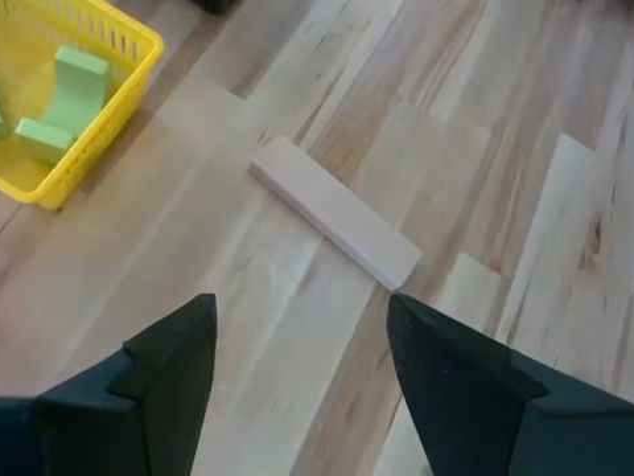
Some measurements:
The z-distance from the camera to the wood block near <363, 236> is 27.0 cm.
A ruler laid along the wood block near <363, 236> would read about 12.0 cm.
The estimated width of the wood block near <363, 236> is 3.2 cm.
